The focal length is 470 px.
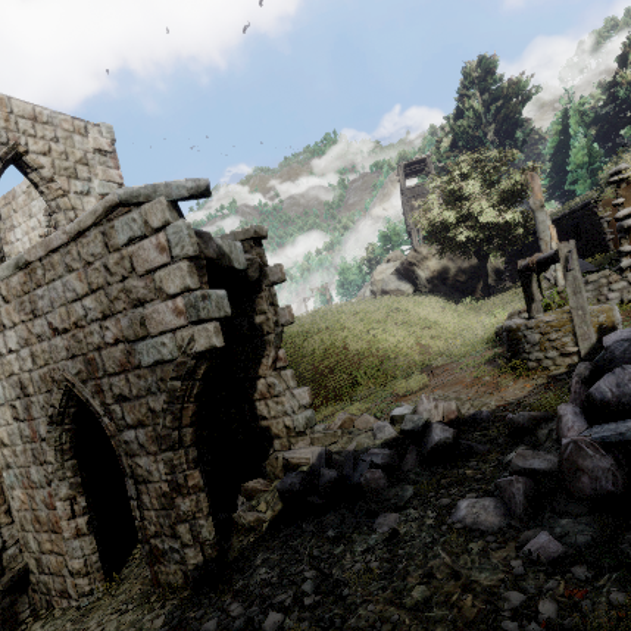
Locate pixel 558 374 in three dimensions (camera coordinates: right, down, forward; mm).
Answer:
(4192, 1060, 8483)

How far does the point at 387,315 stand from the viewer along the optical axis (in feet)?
58.4

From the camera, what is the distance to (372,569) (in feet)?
16.5

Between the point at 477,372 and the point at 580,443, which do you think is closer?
the point at 580,443

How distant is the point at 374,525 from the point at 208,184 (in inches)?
192

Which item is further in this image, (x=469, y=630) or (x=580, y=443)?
(x=580, y=443)

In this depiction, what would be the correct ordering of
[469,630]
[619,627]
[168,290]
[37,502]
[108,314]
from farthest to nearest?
[37,502] → [108,314] → [168,290] → [469,630] → [619,627]

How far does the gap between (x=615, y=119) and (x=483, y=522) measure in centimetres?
4801

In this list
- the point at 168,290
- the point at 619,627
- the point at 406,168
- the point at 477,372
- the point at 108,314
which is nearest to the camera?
the point at 619,627

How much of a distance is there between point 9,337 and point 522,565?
8406 millimetres

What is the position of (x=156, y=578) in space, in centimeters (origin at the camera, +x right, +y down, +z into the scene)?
(-237, 393, 654)

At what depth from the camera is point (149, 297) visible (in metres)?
6.25

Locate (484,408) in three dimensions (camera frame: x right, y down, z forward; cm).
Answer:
(292, 164, 832)

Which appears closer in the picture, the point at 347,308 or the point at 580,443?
the point at 580,443

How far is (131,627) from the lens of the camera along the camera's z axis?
19.3 ft

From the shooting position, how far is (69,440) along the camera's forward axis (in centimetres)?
760

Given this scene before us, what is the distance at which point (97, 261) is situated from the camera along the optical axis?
21.9 ft

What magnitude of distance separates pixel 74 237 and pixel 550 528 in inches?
277

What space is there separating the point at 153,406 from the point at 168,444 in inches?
22.8

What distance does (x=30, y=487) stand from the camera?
806 centimetres

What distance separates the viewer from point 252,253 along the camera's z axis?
928 cm

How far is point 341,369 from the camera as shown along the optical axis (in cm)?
1564

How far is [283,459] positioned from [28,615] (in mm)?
5885
